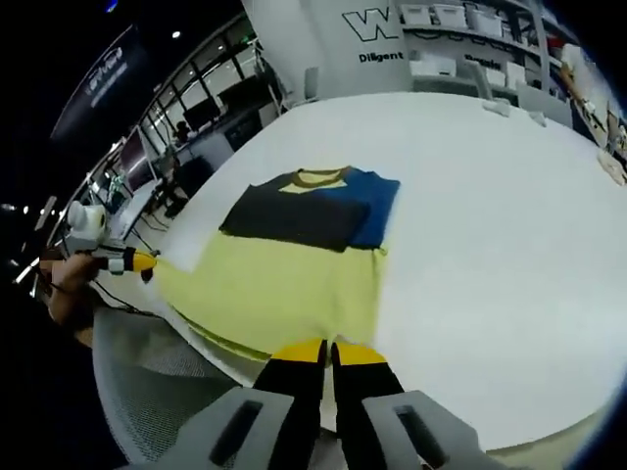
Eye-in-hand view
From the viewpoint of this photo, point (380,129) is 20.0 inches away.
The nearer to the camera, of point (349,136) and point (362,246), is point (362,246).
Depth-wise, of point (383,268) and point (399,145), the nearer is point (383,268).
The distance separating point (380,129) and point (349,136) is roughly 3.7 inches.
As far as I can tell, point (355,118) is 24.2 inches from the camera.
